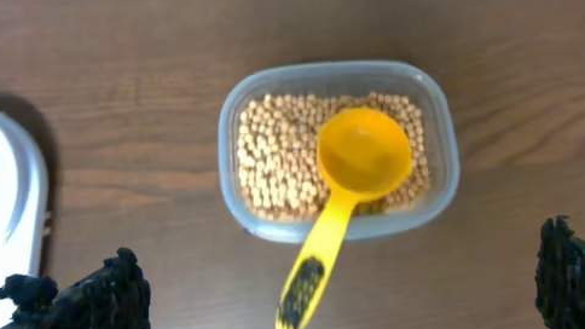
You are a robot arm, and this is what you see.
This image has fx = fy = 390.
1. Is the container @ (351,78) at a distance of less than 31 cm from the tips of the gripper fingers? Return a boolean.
True
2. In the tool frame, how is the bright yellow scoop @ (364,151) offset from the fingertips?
Right by 2.5 cm, down by 5.5 cm, forward by 17.8 cm
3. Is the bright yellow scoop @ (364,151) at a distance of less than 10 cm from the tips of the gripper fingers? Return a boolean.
False
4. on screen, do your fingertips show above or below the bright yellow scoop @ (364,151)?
Below
